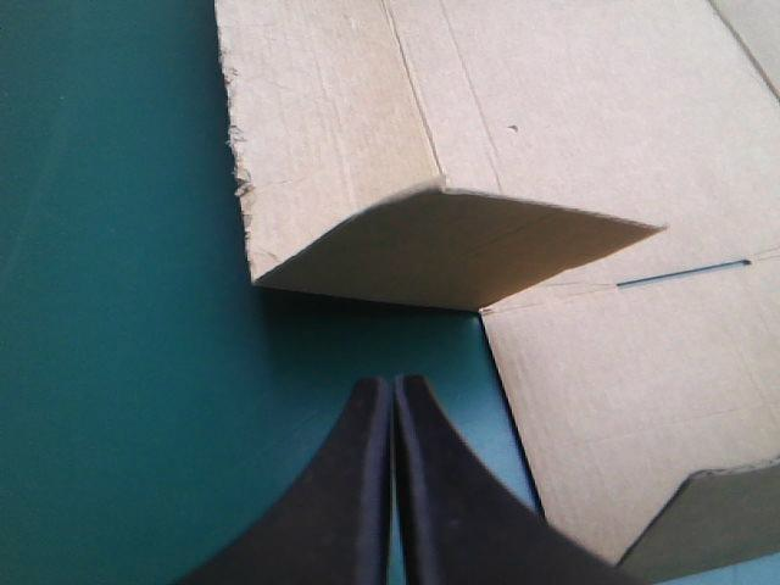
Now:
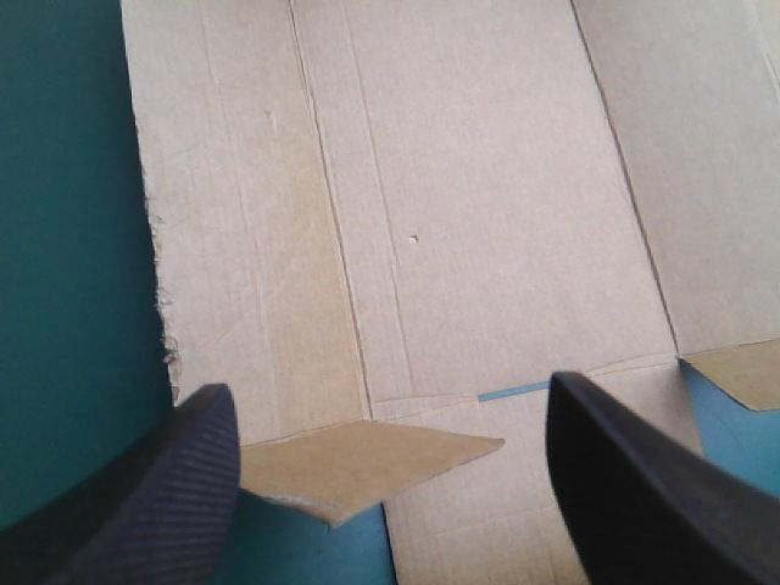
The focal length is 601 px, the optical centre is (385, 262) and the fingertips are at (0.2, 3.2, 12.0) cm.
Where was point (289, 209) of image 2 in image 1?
[371, 91]
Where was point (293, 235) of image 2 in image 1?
[376, 114]
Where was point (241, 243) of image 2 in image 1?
[321, 106]
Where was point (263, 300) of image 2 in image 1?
[346, 159]
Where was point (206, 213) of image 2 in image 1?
[283, 75]
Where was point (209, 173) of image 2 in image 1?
[286, 46]
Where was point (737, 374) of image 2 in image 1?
out of view
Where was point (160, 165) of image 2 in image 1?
[236, 30]
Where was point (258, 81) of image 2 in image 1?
out of view
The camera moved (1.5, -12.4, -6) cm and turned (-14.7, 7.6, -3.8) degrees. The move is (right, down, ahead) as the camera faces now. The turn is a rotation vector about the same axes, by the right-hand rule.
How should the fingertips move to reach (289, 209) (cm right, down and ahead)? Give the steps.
In image 1: (371, 91)
Lens distortion: small
Corrected for the turn = (371, 91) rotated by (14.7, -7.6, 3.8) degrees = (302, -100)
Parallax in y = -100 - 209 = -309 px
Pixels from centre = -100 - 262 = -362 px
Depth = (focal length * move down - pixels from centre * move ahead) / parallax = (601 * (-12.4) - (-362) * (-6)) / (-309) = (-7452.4 - 2172) / (-309) = -9624.4 / (-309) = 31.1 cm
Right of the camera = (x - centre x) * depth / focal length = (289 - 385) * 31.1 / 601 = -5.0 cm
Down from the camera = (y - centre y) * depth / focal length = (209 - 262) * 31.1 / 601 = -2.7 cm
From the fingertips = (right, down, depth) - fingertips = (-5.0, -2.7, 31.1) - (0.2, 3.2, 12.0) = (-5.2, -5.9, 19.1) cm
Would the fingertips close on that exact spot? no
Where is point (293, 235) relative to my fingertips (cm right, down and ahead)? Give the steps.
In image 1: (376, 114)
Lens distortion: small
Corrected for the turn = (376, 114) rotated by (14.7, -7.6, 3.8) degrees = (307, -71)
Parallax in y = -71 - 235 = -306 px
Pixels from centre = -71 - 262 = -333 px
Depth = (focal length * move down - pixels from centre * move ahead) / parallax = (601 * (-12.4) - (-333) * (-6)) / (-306) = (-7452.4 - 1998) / (-306) = -9450.4 / (-306) = 30.9 cm
Right of the camera = (x - centre x) * depth / focal length = (293 - 385) * 30.9 / 601 = -4.7 cm
Down from the camera = (y - centre y) * depth / focal length = (235 - 262) * 30.9 / 601 = -1.4 cm
From the fingertips = (right, down, depth) - fingertips = (-4.7, -1.4, 30.9) - (0.2, 3.2, 12.0) = (-4.9, -4.6, 18.9) cm
Would the fingertips close on that exact spot? no
